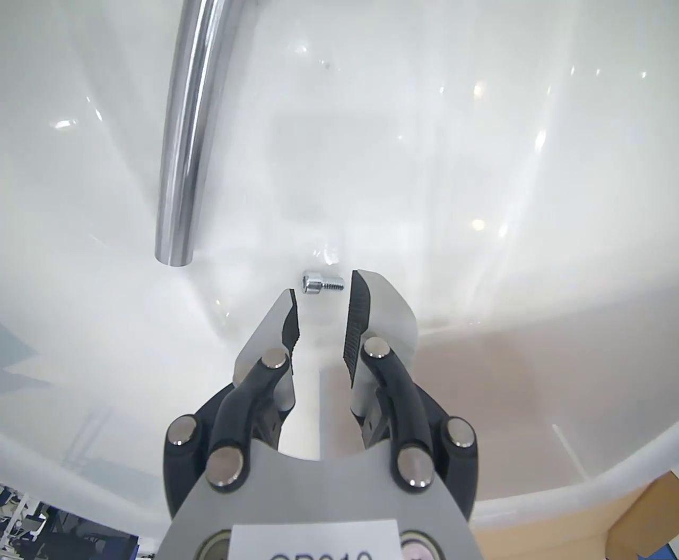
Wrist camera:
Q1. Tell me how far it is between the spot at (358,500) and the spot at (233,60). (in mm)
A1. 139

Q2. Can you tell me which is farther away, the spot at (312,308) or the spot at (122,87)?
A2. spot at (312,308)

Q3. Please report the distance between the lens and the spot at (358,500). (in mm)
A3. 51

Q4. What is the distance between the camera and the spot at (233,60), in mm?
A4. 90

Q5. how far away is the spot at (122,87) from the spot at (312,308)
(in mm)
A5. 138

